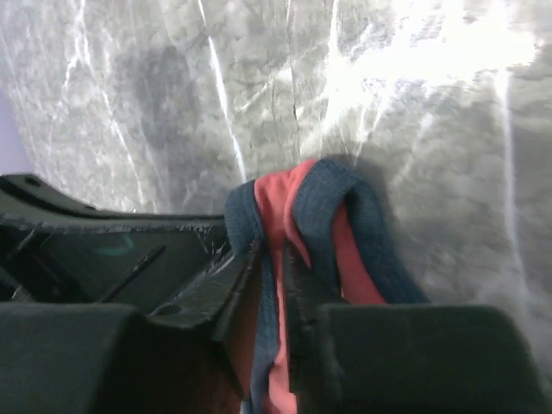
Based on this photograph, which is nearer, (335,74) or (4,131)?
(335,74)

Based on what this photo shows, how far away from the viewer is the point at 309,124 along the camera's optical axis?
12.6 cm

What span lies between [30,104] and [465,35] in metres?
0.448

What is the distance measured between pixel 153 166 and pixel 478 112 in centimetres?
19.2

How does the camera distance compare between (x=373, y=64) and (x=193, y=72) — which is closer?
(x=373, y=64)

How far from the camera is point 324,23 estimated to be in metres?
0.108

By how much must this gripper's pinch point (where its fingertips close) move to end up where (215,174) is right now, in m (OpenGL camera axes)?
(-0.030, 0.035, -0.029)

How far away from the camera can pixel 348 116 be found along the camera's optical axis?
11.4 centimetres

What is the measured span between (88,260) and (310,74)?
0.403 feet

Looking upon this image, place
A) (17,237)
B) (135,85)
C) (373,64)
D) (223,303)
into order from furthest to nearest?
(135,85) → (17,237) → (373,64) → (223,303)

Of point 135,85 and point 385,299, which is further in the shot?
point 135,85

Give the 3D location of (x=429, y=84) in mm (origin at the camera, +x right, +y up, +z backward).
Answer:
(41, 33, -93)

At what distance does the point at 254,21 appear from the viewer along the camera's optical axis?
12.6 centimetres

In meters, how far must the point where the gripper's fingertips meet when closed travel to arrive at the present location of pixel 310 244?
0.028

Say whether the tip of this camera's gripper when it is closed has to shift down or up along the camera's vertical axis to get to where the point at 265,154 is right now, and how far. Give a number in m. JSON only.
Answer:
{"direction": "up", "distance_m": 0.040}

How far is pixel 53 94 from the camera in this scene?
1.020 feet

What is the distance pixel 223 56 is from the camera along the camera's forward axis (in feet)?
0.473

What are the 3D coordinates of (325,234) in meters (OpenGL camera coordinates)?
(0.015, -0.010, -0.121)

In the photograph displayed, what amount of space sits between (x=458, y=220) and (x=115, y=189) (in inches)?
10.62

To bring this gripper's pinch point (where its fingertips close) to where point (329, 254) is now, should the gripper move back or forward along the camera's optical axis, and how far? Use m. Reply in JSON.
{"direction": "back", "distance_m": 0.026}

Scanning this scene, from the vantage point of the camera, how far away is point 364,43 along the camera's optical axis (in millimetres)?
102

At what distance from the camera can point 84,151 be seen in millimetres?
307

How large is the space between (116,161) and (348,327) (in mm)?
273

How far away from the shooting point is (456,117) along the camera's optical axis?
0.301 ft

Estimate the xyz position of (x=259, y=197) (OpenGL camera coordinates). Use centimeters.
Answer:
(-1.0, 0.3, -14.1)

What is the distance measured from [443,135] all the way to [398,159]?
0.015m

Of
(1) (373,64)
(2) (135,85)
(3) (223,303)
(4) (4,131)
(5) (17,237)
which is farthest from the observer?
(4) (4,131)
